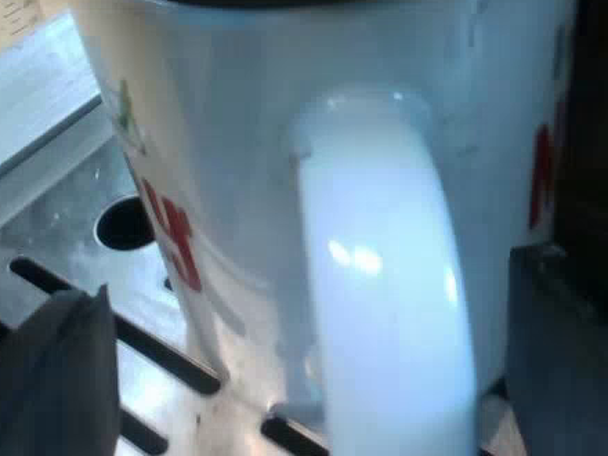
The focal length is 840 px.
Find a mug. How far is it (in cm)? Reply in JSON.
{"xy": [286, 55], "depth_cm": 10.1}
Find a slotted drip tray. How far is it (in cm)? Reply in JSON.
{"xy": [82, 235], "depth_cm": 21.0}
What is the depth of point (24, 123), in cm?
25.5
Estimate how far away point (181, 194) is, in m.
0.128
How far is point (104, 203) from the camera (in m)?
0.217
